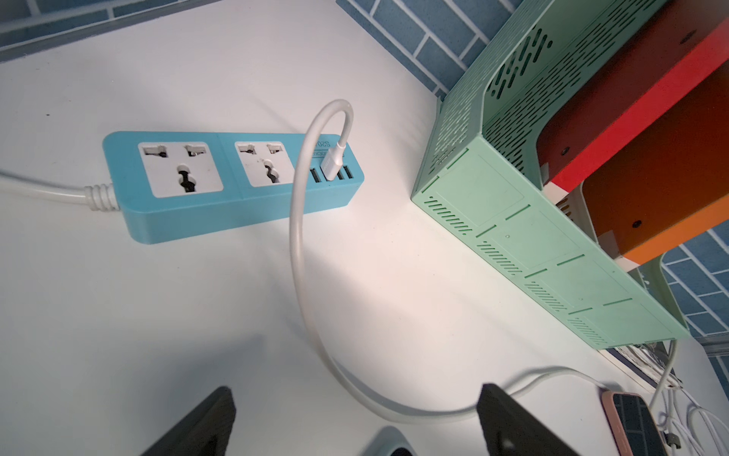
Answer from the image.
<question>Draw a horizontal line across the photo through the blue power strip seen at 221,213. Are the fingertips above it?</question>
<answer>No.</answer>
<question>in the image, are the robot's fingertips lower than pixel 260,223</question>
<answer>Yes.</answer>
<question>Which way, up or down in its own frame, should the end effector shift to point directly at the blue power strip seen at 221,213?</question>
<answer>In gripper coordinates, pointing straight at the blue power strip seen at 221,213 requires the gripper to move up.</answer>
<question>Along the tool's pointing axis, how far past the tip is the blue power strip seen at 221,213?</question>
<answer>To be level with the blue power strip seen at 221,213, the gripper must still advance 8.2 cm.</answer>
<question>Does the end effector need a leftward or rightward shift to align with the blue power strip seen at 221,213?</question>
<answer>Relative to the end effector, the blue power strip seen at 221,213 falls on the left.</answer>
